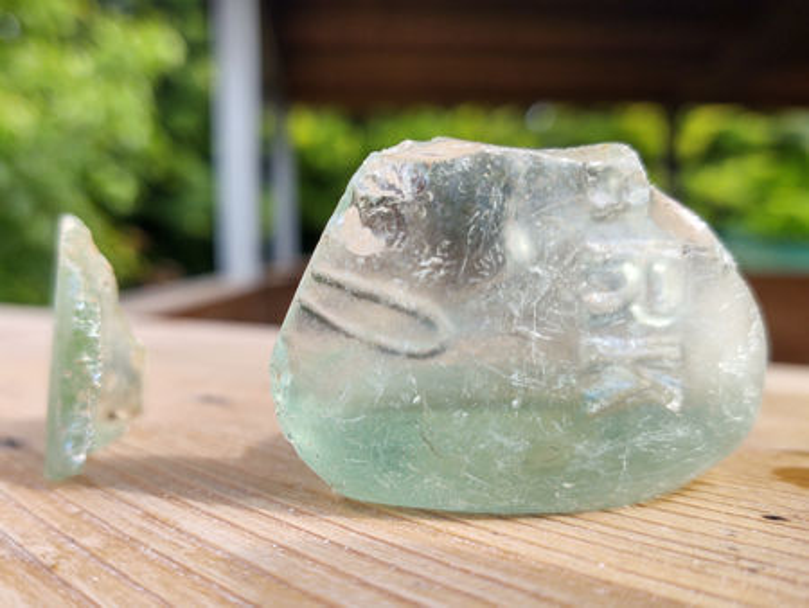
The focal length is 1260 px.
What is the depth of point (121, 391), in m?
0.175
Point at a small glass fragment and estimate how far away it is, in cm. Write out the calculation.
Pixel: (516, 333)
Edge pixels: (283, 333), (764, 337)
Size in pixels = sqrt((764 - 283)**2 + (337 - 333)**2) = 481 px
True size ~ 6.2 cm
Distance = focal length * true size / size in pixels = 1260 * 6.2 / 481 = 16.2 cm
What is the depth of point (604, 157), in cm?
16.5
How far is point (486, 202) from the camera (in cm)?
16.3
